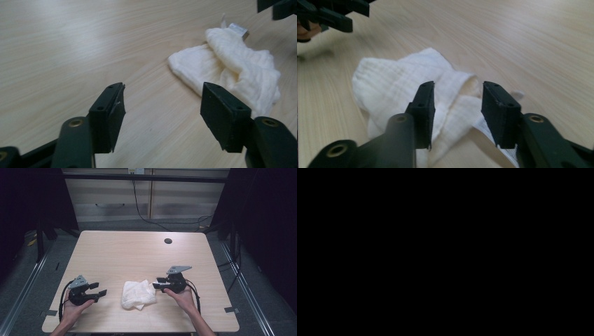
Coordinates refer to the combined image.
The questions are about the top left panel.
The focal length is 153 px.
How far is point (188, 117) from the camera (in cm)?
17.4
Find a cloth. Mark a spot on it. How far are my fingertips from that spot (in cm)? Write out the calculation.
Where the fingertips would meet: at (161, 94), depth ≈ 11.4 cm
Cloth: at (238, 66), depth ≈ 19.2 cm
Forward = object depth - fingertip depth = 19.2 - 11.4 = 7.8 cm
Right of the fingertips ≈ 10.5 cm
Down from the fingertips ≈ -3.0 cm
Distance = √(forward² + right² + down²) = √(7.8² + 10.5² + (-3.0)²) = 13.4 cm
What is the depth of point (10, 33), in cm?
21.9
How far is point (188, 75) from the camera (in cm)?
21.0
